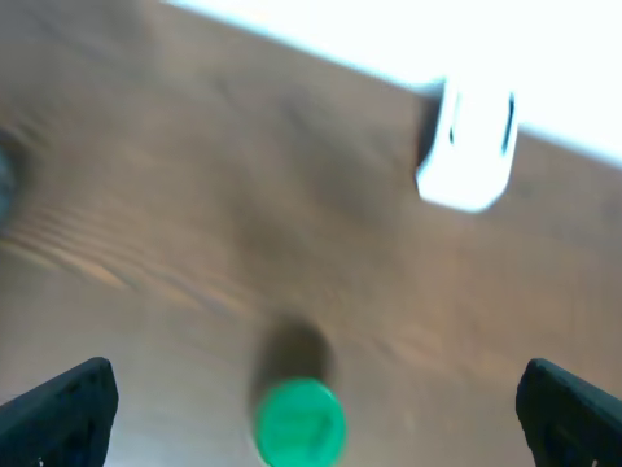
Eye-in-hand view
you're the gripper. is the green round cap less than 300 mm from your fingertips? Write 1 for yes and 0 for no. 1
